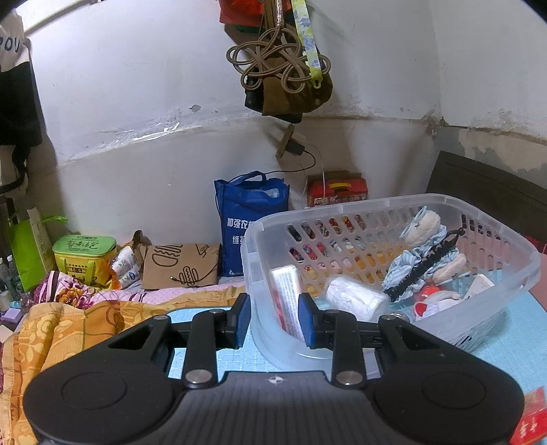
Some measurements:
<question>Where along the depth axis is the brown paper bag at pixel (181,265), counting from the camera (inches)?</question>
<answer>36.9</answer>
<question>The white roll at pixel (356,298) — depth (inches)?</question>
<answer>9.6</answer>
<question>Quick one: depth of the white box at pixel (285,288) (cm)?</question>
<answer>20.9</answer>
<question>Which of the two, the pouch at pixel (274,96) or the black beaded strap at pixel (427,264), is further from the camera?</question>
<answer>pouch</answer>
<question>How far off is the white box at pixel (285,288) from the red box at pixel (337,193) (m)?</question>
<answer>0.876</answer>
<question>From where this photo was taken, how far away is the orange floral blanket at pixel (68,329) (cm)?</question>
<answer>52.2</answer>
